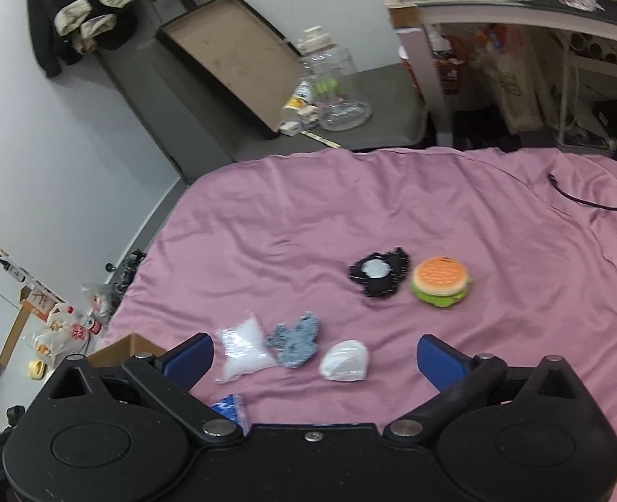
Which object lies further away from the lens, pixel x=154, y=279 or pixel x=374, y=7?
Options: pixel x=374, y=7 | pixel x=154, y=279
-> pixel x=374, y=7
Work out how far pixel x=235, y=278 is from the camera's viewpoint.
Options: 0.865 m | 0.445 m
-> 0.445 m
What is the depth value of pixel x=357, y=259?
Options: 0.561 m | 0.824 m | 0.382 m
-> 0.382 m
In terms of depth, which comes first from the camera: pixel x=168, y=114 or pixel x=44, y=257?
Options: pixel x=44, y=257 | pixel x=168, y=114
-> pixel x=44, y=257
